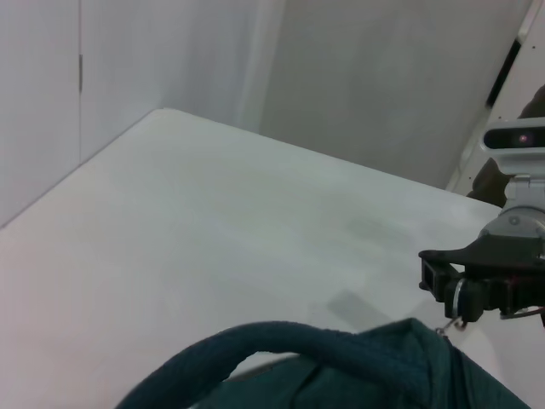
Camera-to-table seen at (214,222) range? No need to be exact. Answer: About 0.63 m
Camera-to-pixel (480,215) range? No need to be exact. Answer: About 0.79 m
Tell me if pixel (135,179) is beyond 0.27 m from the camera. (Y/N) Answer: Y
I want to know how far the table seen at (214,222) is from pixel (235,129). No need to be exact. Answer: About 0.27 m
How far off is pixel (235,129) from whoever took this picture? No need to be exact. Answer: About 0.86 m
